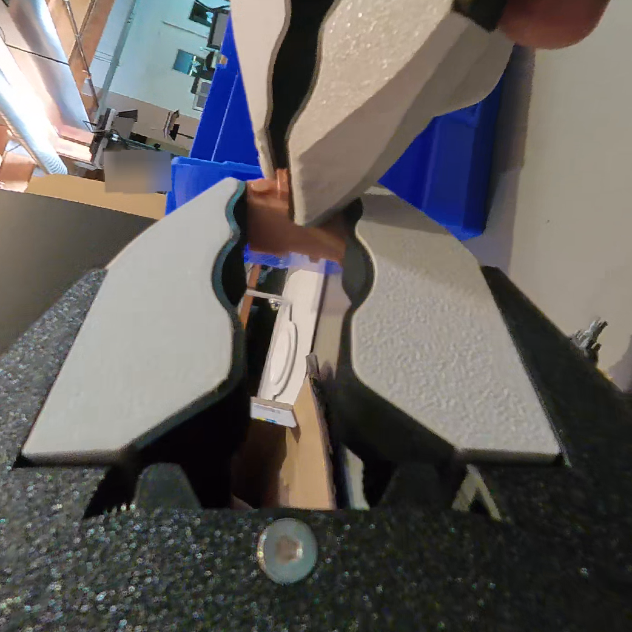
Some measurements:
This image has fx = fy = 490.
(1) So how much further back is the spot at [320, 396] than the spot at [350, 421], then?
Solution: 35.5 cm
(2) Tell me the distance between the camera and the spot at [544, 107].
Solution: 25.3 cm
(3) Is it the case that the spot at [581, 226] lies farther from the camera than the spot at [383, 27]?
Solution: yep
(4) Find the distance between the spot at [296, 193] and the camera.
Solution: 10.8 cm
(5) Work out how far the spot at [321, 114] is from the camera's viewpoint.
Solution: 9.3 cm
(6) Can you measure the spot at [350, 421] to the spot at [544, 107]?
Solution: 24.8 cm
